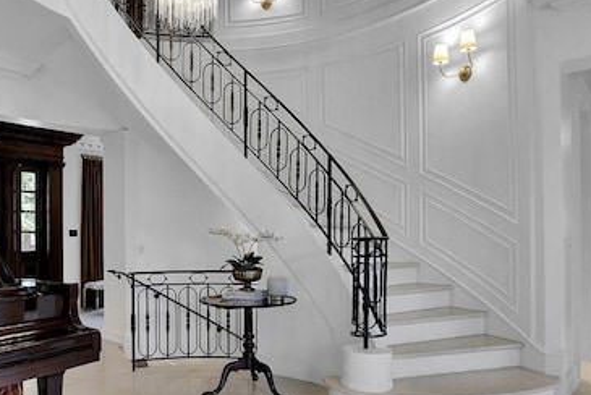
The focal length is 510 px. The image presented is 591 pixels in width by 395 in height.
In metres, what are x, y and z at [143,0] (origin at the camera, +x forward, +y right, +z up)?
(5.41, -1.62, 2.07)

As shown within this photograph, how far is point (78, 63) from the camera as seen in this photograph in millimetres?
4449

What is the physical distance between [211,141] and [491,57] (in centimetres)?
247

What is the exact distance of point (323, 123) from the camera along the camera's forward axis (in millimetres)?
5802

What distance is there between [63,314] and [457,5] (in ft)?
14.2

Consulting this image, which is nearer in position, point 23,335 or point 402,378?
point 23,335

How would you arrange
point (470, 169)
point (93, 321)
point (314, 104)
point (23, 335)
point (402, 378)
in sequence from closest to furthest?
point (23, 335) → point (402, 378) → point (470, 169) → point (314, 104) → point (93, 321)

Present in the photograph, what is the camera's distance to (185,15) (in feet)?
11.9

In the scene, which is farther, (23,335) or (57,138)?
(57,138)

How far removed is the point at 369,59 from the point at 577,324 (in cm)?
314

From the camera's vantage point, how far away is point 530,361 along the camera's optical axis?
4134 mm

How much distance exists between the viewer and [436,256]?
4.97 m

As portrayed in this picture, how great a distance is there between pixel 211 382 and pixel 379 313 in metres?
1.52

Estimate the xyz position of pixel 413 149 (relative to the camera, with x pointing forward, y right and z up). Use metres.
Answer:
(5.21, 1.12, 0.45)

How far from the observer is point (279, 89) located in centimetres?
603

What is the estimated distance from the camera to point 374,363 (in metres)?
3.52

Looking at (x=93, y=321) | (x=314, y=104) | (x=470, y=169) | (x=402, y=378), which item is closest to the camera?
(x=402, y=378)

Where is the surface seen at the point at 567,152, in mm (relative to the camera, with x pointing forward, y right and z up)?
(4204, 2038, 323)

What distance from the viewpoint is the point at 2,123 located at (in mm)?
5811

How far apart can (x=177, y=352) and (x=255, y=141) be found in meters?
2.48

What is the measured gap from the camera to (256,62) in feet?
20.0

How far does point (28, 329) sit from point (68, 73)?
3488mm

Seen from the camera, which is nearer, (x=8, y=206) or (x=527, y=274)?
(x=527, y=274)
